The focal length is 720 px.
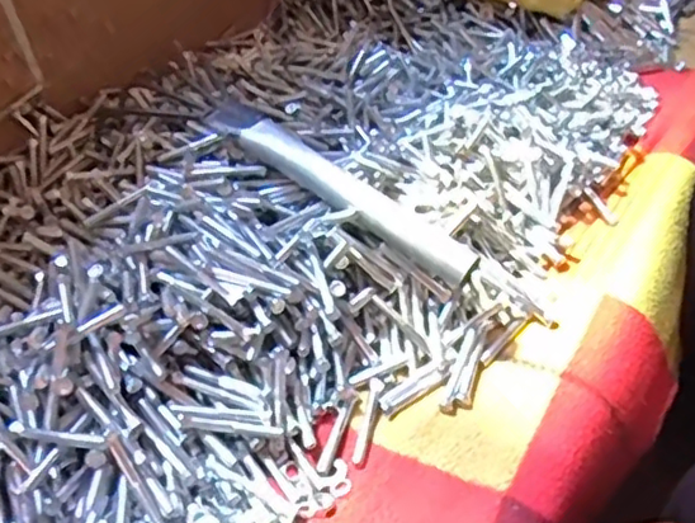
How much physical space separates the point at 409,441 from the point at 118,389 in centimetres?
17.1

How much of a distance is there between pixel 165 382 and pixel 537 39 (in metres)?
0.571

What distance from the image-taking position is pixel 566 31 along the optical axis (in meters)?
0.793

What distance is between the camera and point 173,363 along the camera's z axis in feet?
1.442

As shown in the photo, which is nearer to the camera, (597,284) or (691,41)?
(597,284)

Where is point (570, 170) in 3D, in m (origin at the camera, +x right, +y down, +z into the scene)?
(0.176, -0.072, 0.570)

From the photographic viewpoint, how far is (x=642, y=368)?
0.479 meters

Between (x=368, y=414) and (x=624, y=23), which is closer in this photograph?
(x=368, y=414)

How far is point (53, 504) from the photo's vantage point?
37.9 cm

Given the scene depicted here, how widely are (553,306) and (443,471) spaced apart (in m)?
0.152

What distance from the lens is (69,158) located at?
0.584m

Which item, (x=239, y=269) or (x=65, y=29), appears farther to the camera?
(x=65, y=29)

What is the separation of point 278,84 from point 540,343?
1.100 feet

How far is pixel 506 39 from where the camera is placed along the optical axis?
28.42 inches

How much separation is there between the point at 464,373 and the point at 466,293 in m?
0.067

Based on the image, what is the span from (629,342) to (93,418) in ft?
1.119

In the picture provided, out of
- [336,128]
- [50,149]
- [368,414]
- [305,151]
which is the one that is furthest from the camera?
[336,128]

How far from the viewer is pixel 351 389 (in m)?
0.449

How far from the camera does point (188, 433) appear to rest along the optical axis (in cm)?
40.8

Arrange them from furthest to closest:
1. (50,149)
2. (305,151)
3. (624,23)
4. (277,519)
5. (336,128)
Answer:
(624,23) → (336,128) → (50,149) → (305,151) → (277,519)

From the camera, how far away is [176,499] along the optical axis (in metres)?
0.384

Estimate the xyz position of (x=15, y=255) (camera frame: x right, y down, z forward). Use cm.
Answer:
(-22.9, -0.4, 49.7)

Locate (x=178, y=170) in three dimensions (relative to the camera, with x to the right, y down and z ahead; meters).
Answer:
(-0.122, -0.065, 0.517)
